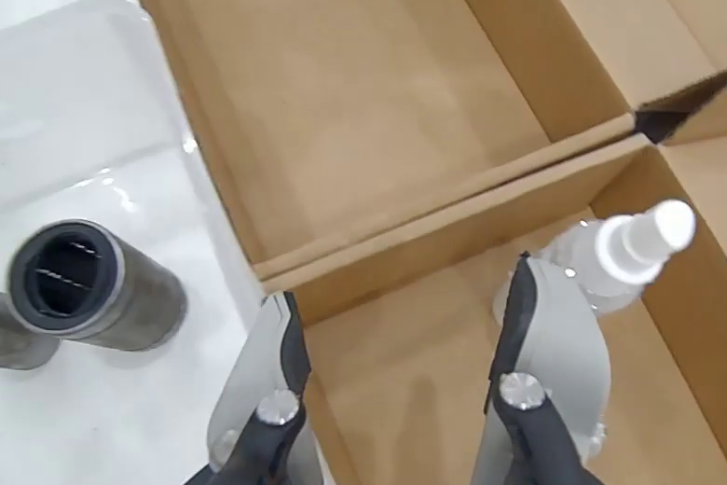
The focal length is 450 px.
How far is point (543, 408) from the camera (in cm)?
8.7
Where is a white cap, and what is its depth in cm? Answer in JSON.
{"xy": [637, 244], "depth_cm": 14.5}
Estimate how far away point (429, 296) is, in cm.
26.8
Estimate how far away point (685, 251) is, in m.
0.238
